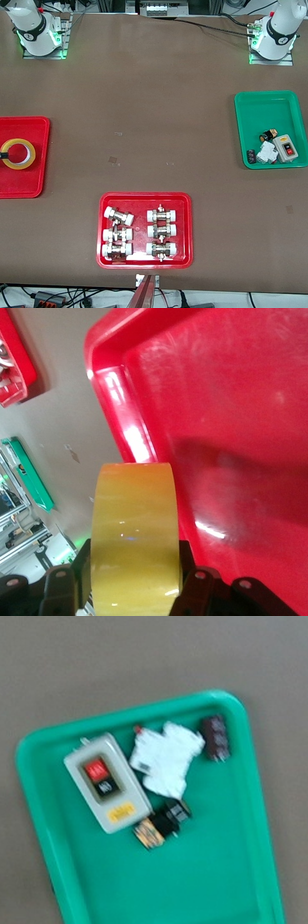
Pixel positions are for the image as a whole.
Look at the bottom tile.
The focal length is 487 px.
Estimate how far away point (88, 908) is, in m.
0.613
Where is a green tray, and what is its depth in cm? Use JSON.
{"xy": [180, 910], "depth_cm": 62.1}
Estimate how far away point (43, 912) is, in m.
0.617
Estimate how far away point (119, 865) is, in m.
0.602
